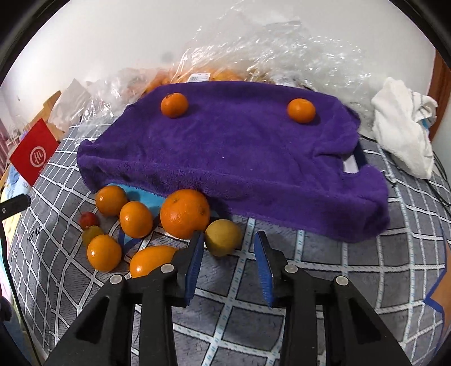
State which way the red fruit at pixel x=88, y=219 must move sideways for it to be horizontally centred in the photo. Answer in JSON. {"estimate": "right"}
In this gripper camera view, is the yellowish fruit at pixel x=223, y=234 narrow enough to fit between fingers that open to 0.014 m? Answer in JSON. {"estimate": false}
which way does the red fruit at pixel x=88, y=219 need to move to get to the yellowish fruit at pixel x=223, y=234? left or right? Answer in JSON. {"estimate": "right"}
